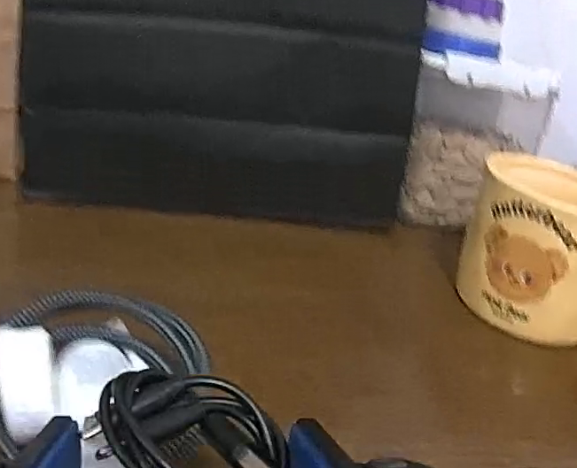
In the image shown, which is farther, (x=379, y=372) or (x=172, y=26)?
(x=172, y=26)

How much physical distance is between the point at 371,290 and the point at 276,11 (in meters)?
0.180

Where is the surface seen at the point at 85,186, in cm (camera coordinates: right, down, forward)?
(-13.3, -3.3, 42.2)

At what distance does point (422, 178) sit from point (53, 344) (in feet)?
1.014

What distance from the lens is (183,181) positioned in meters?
0.428

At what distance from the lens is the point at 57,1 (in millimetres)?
380

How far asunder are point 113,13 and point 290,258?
0.618ft

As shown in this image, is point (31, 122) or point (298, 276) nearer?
point (298, 276)

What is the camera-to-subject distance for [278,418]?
10.05 inches

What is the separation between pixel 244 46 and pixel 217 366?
213 mm

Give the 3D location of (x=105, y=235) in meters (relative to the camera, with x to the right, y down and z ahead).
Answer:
(-0.110, 0.001, 0.389)

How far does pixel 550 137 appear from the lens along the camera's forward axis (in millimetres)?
570

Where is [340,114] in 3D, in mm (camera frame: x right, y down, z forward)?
(35, -77, 422)

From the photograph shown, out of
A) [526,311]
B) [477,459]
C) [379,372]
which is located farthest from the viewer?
[526,311]

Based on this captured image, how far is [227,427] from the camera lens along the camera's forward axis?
15.2 centimetres

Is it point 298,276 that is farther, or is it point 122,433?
point 298,276

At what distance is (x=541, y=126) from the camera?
44.9cm

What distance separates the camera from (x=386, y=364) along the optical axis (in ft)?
0.997

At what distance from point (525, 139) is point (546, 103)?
0.031 metres

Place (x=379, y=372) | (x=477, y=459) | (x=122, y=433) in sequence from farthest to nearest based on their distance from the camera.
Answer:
(x=379, y=372)
(x=477, y=459)
(x=122, y=433)

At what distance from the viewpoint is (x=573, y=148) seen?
57.6cm

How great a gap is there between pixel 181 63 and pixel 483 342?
0.245 metres

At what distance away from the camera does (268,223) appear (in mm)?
437
